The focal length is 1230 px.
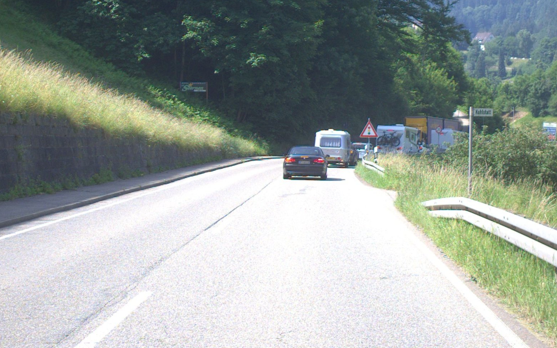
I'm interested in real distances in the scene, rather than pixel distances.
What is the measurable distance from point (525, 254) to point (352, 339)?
142 inches

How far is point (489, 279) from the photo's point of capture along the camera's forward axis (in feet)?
42.0

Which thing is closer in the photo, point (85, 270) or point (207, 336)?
point (207, 336)

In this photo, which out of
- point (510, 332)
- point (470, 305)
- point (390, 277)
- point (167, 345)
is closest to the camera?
point (167, 345)

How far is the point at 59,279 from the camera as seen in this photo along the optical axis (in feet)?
44.7

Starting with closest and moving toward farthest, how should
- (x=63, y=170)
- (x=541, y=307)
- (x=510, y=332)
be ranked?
1. (x=510, y=332)
2. (x=541, y=307)
3. (x=63, y=170)

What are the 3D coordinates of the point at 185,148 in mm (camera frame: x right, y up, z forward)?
(-4512, 1243, 59879)

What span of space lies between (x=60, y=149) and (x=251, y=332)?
76.9ft

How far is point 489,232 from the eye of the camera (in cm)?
1519

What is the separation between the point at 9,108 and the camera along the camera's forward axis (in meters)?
28.0

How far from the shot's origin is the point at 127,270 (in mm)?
14719

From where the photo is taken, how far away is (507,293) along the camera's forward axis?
39.7ft

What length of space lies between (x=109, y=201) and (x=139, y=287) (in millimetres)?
17507

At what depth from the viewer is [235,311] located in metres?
11.2

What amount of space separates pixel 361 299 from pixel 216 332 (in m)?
2.59

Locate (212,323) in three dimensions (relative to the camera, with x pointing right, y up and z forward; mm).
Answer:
(-561, -1262, 10438)

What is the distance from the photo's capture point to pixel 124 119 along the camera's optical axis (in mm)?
42808

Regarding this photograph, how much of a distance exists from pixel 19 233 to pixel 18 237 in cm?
73

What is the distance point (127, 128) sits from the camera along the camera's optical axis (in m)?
43.5

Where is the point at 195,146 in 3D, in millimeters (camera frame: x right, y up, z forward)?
(-4223, 1405, 62235)

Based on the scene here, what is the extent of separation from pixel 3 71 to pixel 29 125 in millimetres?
1658

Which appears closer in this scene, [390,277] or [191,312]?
[191,312]

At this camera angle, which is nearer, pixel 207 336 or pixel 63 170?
pixel 207 336
